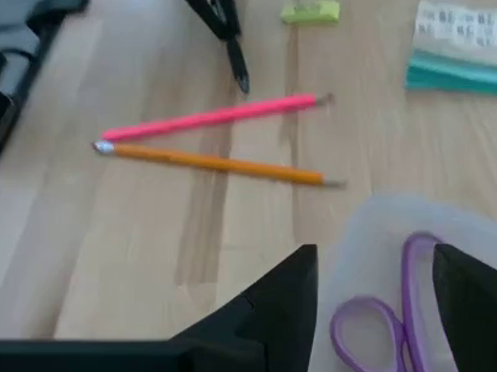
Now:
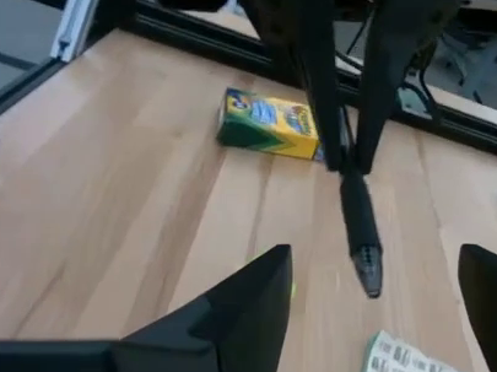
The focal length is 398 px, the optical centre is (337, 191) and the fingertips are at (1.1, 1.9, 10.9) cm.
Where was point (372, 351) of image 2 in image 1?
[417, 22]
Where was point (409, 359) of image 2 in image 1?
[455, 17]
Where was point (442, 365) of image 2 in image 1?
[490, 11]
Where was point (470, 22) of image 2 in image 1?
out of view
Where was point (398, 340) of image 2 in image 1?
[440, 4]
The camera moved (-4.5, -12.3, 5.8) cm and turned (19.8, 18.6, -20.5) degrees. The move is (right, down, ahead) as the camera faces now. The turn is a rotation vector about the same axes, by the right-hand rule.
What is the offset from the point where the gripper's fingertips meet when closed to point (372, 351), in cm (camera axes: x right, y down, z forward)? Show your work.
Same point in image 1: (417, 22)
Lens distortion: small
With the camera's turn undone = (417, 22) rotated by (-19.8, -18.6, 20.5) degrees = (313, 182)
Shift in y = 182 - 351 = -169 px
Pixels from centre = 182 - 191 = -9 px
Depth = (focal length × move down - pixels from centre × move ahead) / shift = (398 × (-12.3) - (-9) × 5.8) / (-169) = (-4895.4 - (-52.2)) / (-169) = -4843.2 / (-169) = 28.7 cm
Right of the camera = (x - centre x) × depth / focal length = (372 - 337) × 28.7 / 398 = 2.5 cm
Down from the camera = (y - centre y) × depth / focal length = (351 - 191) × 28.7 / 398 = 11.5 cm
Offset = (right, down, depth) - fingertips = (2.5, 11.5, 28.7) - (1.1, 1.9, 10.9) = (1.4, 9.6, 17.8) cm
Between the fingers? no
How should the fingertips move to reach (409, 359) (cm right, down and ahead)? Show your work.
Same point in image 1: (455, 17)
Lens distortion: small
With the camera's turn undone = (455, 17) rotated by (-19.8, -18.6, 20.5) degrees = (344, 191)
Shift in y = 191 - 359 = -168 px
Pixels from centre = 191 - 191 = 0 px
Depth = (focal length × move down - pixels from centre × move ahead) / shift = (398 × (-12.3) - 0 × 5.8) / (-168) = (-4895.4 - 0) / (-168) = -4895.4 / (-168) = 29.1 cm
Right of the camera = (x - centre x) × depth / focal length = (409 - 337) × 29.1 / 398 = 5.3 cm
Down from the camera = (y - centre y) × depth / focal length = (359 - 191) × 29.1 / 398 = 12.3 cm
Offset = (right, down, depth) - fingertips = (5.3, 12.3, 29.1) - (1.1, 1.9, 10.9) = (4.2, 10.4, 18.2) cm
Between the fingers? no
